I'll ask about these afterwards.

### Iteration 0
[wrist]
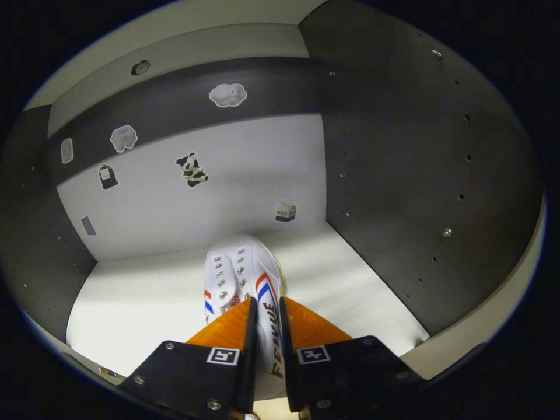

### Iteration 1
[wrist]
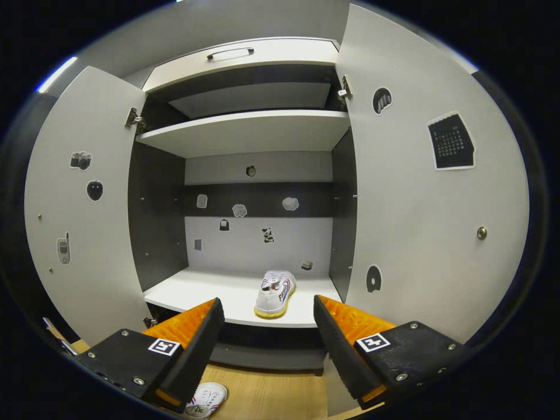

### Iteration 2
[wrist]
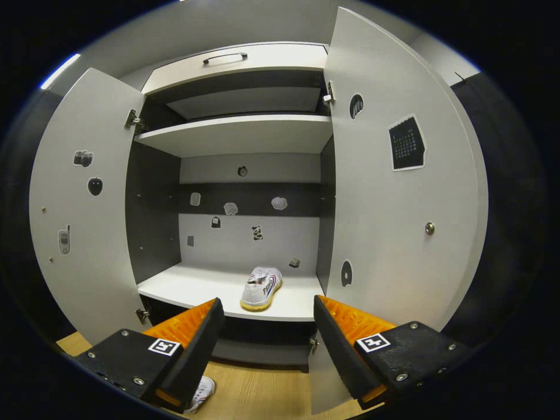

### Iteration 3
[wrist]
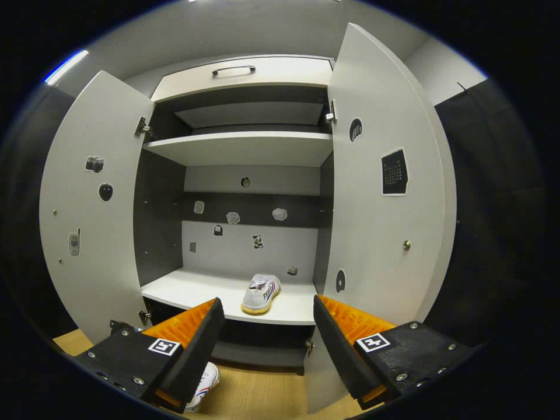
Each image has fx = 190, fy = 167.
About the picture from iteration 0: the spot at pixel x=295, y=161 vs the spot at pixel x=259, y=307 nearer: the spot at pixel x=259, y=307
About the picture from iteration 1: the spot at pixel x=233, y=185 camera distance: 56.2 cm
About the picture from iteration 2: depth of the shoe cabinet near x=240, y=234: 58.8 cm
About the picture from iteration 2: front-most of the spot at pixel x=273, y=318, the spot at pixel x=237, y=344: the spot at pixel x=273, y=318
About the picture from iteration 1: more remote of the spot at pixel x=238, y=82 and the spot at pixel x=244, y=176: the spot at pixel x=244, y=176
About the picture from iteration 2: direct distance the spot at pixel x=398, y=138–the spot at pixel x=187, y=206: 62.9 cm
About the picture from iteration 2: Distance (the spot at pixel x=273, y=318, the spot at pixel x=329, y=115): 49.4 cm
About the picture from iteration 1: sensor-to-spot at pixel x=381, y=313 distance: 16.1 cm
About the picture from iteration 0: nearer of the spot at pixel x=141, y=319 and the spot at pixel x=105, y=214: the spot at pixel x=141, y=319
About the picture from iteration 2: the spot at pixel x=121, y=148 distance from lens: 28.0 cm
